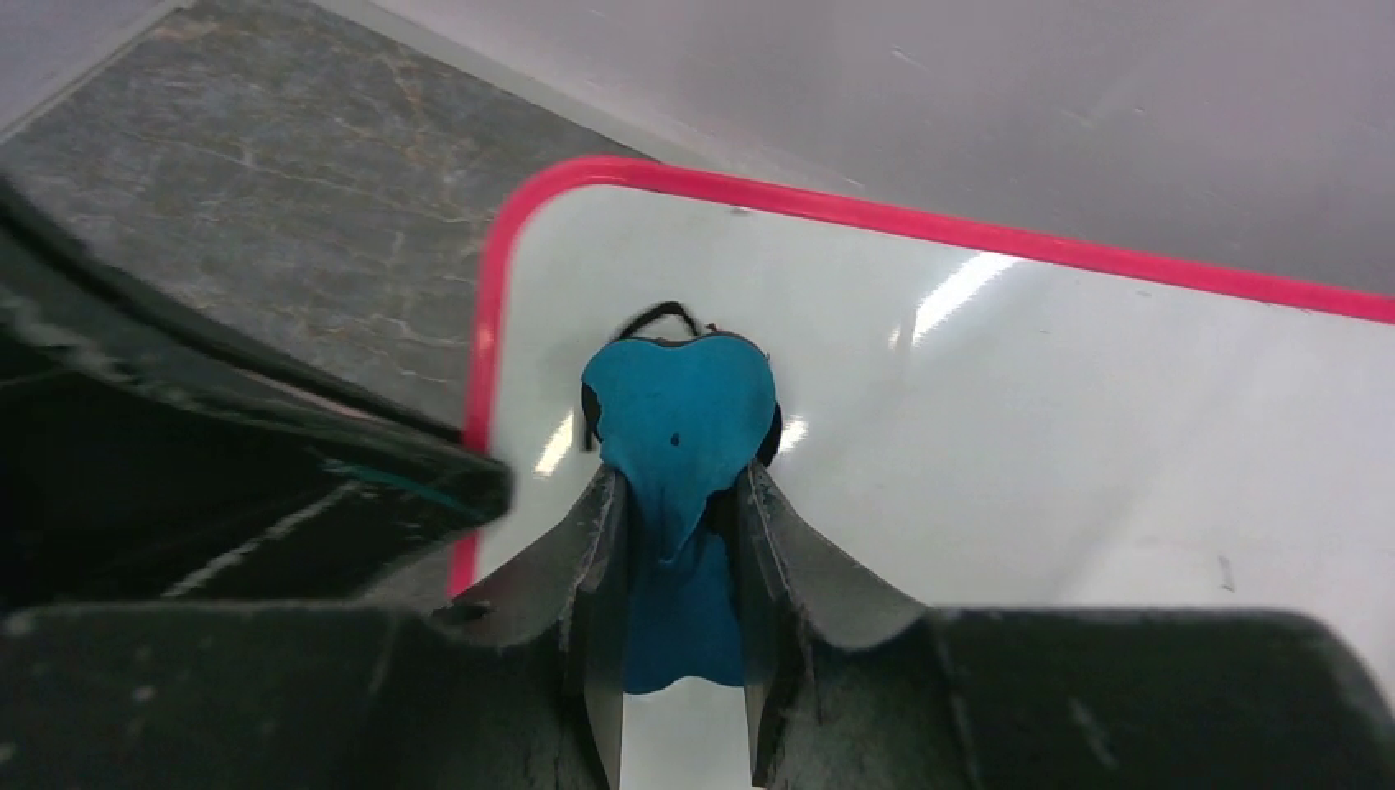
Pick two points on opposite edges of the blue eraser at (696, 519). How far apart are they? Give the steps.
Real size: about 6.6 cm
Opposite edges: (671, 342), (720, 684)
Size in the image = sqrt((720 - 671)^2 + (684 - 342)^2) = 345 px
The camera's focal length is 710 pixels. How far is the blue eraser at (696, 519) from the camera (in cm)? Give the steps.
Depth = focal length * real size / size in the image = 710 * 6.6 / 345 = 13.6 cm
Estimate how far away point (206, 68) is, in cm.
41.6
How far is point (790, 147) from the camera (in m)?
0.42
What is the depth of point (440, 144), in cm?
41.4
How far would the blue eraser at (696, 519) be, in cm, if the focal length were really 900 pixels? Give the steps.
Depth = focal length * real size / size in the image = 900 * 6.6 / 345 = 17.2 cm
